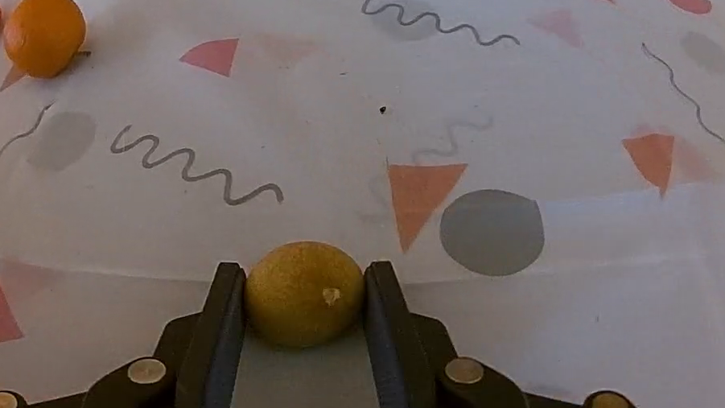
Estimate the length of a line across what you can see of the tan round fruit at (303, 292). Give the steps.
Actual span ≈ 2.5 cm
Edges: (303, 241), (303, 347)
Span in the image = 347 − 241 = 106 px
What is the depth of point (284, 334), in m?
0.11
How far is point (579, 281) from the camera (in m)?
0.12
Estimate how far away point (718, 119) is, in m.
0.14
